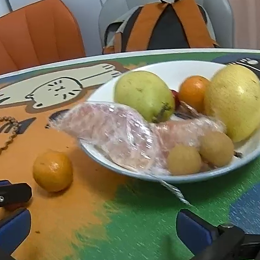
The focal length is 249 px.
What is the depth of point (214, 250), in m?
0.07
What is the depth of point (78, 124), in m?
0.22
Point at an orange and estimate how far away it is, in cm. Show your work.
Pixel: (53, 170)
Edge pixels: (52, 150), (52, 194)
Apparent span = 194 - 150 = 44 px
Physical span ≈ 4.2 cm
Distance = focal length * physical span / apparent span = 249 * 4.2 / 44 = 23.8 cm
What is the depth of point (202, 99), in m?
0.24
